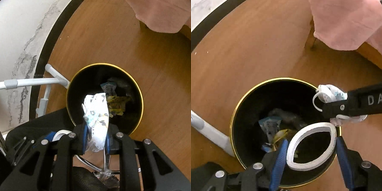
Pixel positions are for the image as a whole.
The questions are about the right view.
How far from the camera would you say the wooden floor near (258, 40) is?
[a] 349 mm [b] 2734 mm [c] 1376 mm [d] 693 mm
[d] 693 mm
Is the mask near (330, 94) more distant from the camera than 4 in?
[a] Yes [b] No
[a] Yes
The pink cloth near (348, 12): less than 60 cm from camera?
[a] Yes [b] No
[a] Yes
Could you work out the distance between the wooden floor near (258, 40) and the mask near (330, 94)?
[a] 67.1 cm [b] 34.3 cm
[a] 67.1 cm
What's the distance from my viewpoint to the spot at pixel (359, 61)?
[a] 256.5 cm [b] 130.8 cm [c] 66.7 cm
[c] 66.7 cm
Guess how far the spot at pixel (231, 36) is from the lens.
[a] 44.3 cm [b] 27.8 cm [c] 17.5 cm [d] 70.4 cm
[d] 70.4 cm
